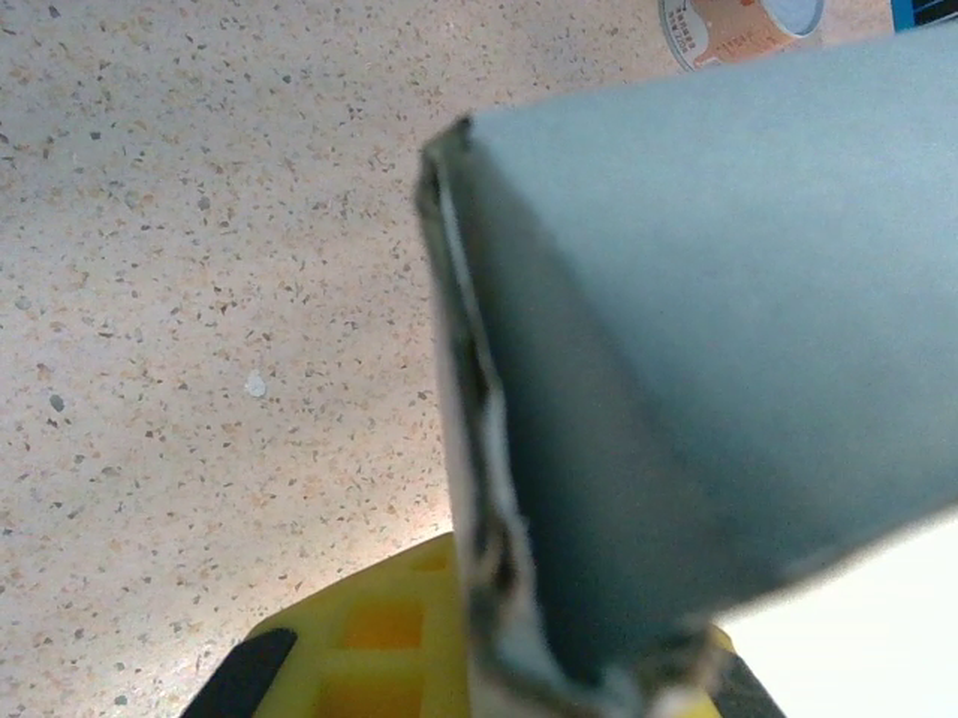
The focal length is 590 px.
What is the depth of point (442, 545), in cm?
8.5
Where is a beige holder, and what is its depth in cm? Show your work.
Pixel: (707, 30)
Endpoints: (666, 35), (807, 35)
Size in pixels = 807 - 666 = 141 px
True size ~ 7.9 cm
Depth = focal length * true size / size in pixels = 590 * 7.9 / 141 = 33.1 cm
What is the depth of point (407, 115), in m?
0.264
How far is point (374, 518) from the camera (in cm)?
25.2
